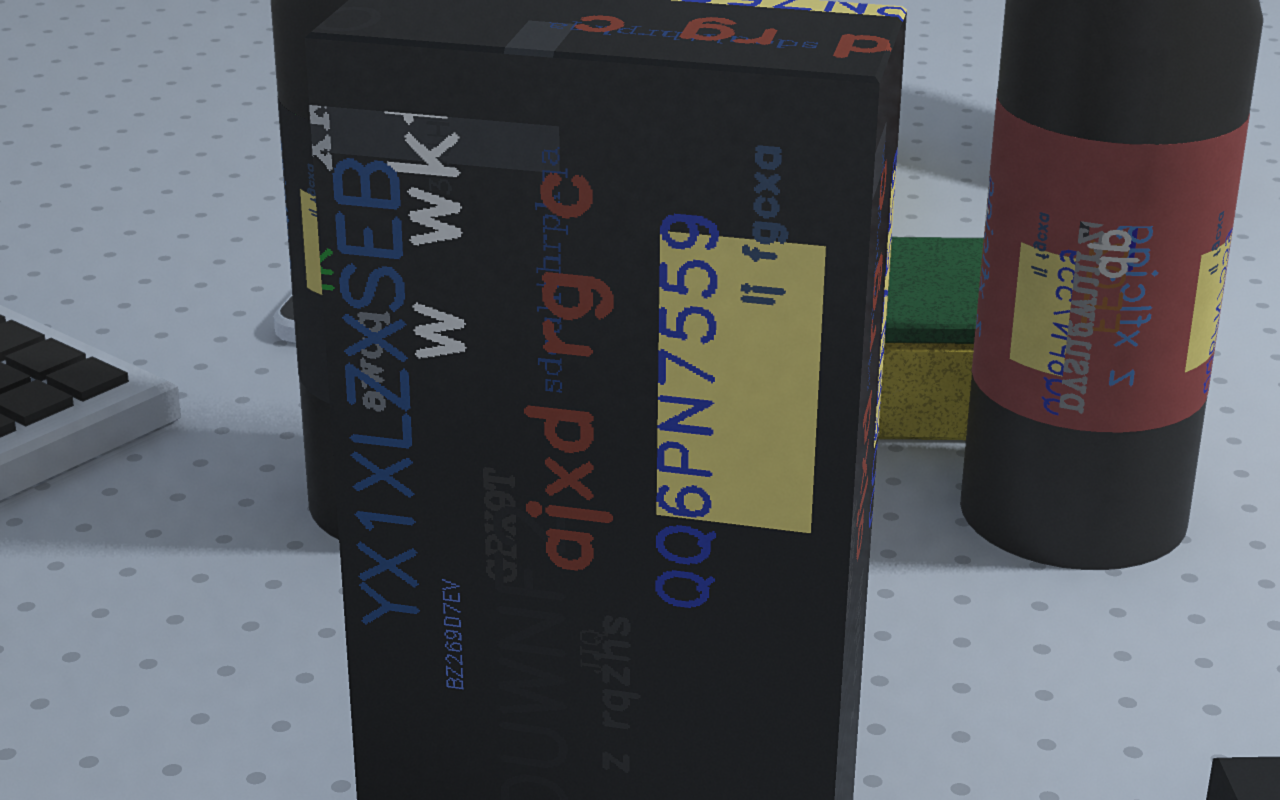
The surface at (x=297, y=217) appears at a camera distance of 51.1 cm.
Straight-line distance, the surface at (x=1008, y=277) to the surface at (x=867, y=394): 17.6 cm.
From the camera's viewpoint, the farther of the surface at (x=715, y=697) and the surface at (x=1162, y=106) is the surface at (x=1162, y=106).
